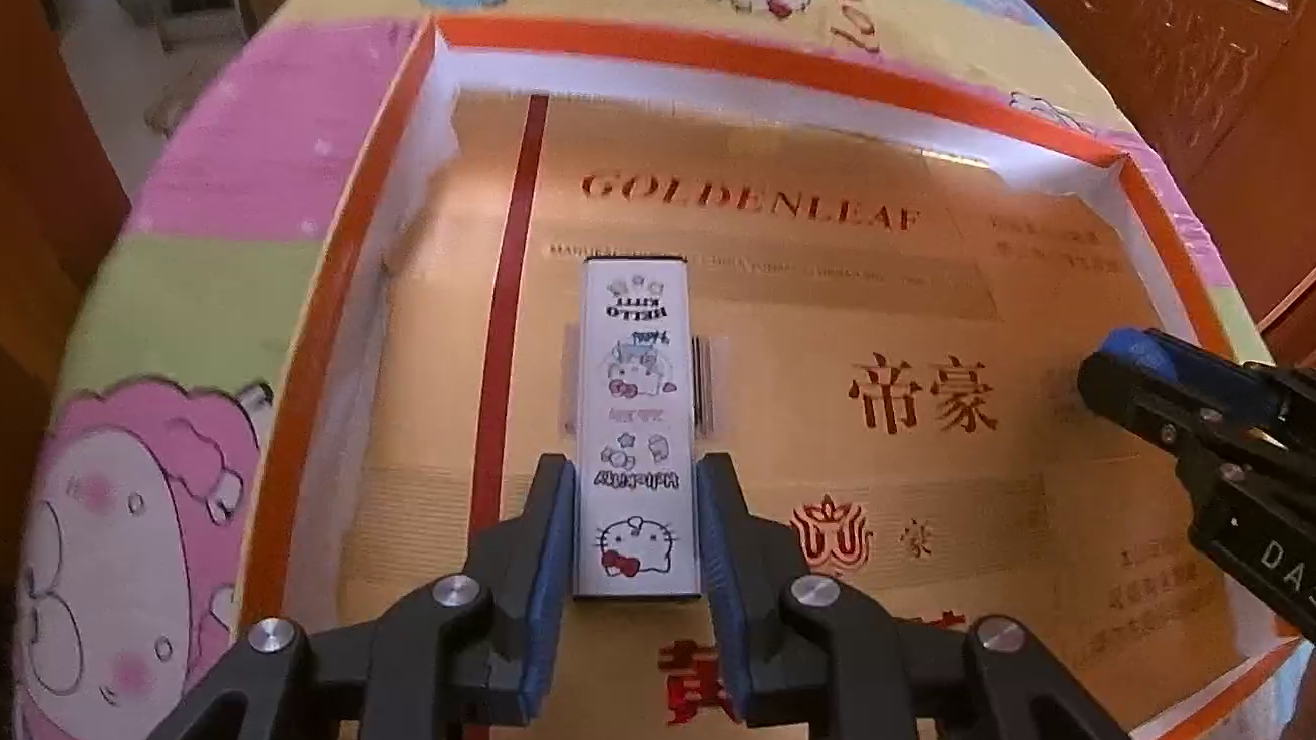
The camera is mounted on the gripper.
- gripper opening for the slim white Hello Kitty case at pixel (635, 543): 2.4cm.
